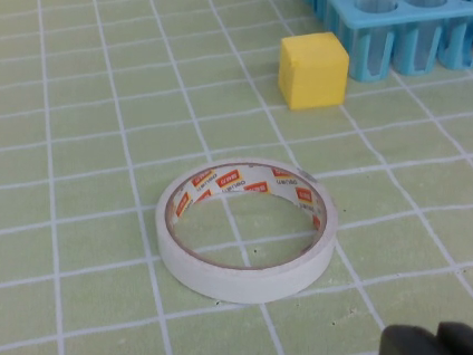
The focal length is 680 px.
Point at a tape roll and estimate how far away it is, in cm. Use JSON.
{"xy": [233, 284], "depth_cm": 33.0}
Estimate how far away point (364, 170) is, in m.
0.410
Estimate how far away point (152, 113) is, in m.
0.477
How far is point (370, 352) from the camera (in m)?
0.309
